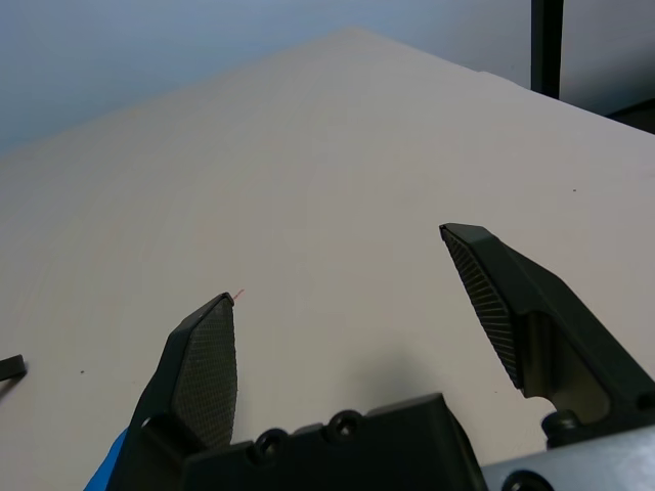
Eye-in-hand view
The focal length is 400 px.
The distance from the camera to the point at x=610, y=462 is five centimetres.
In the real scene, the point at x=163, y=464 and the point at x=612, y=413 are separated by eight centimetres, point to point.
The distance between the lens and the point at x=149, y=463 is eight centimetres.
